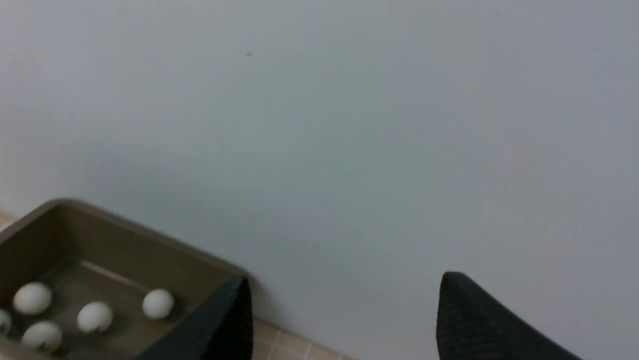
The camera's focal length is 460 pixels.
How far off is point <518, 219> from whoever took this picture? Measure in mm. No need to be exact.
about 491 millimeters
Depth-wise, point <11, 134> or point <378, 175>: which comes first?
point <378, 175>
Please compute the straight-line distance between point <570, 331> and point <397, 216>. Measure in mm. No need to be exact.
about 259 millimeters
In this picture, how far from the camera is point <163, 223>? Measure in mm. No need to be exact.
about 624 millimeters
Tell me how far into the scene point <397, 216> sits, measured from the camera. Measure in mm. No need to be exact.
about 528 millimeters
